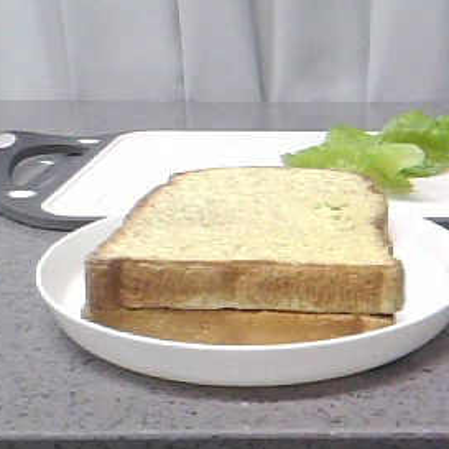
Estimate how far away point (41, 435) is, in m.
0.26
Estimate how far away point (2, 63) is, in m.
0.85
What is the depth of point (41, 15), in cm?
81.8
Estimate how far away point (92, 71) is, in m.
0.83
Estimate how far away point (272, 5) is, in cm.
84.6
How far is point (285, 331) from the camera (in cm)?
29.4
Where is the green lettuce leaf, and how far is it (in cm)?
(421, 143), 53.4 cm
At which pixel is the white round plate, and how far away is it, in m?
(433, 265), 0.375 m
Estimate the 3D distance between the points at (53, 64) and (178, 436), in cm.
68.7
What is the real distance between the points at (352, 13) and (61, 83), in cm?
31.1
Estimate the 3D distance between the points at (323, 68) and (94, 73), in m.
0.24
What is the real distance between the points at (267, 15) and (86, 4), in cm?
18.4
